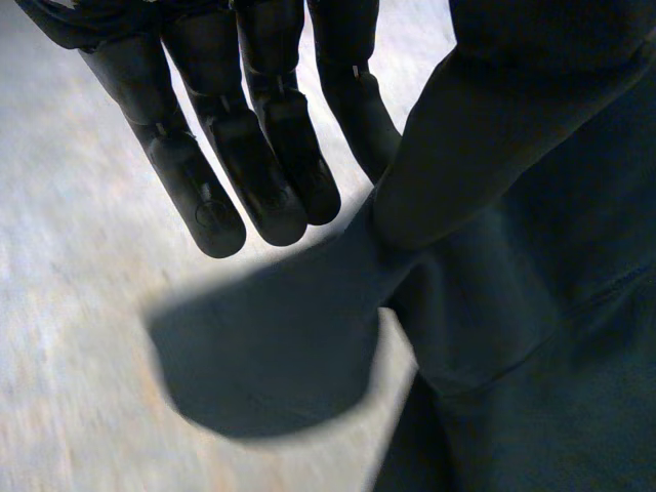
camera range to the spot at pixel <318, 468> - 477 mm
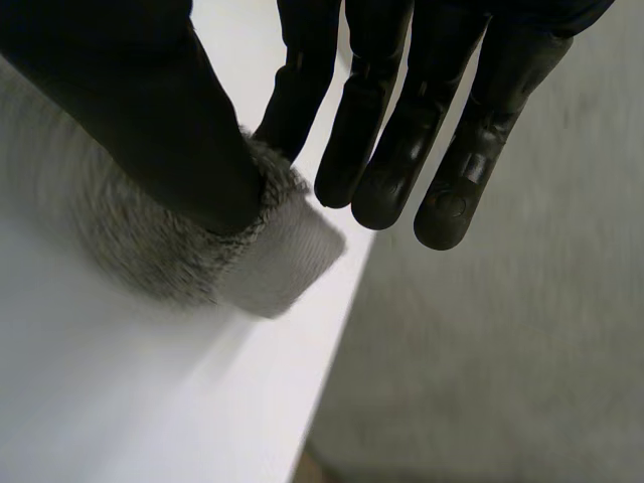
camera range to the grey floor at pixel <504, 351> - 799 mm
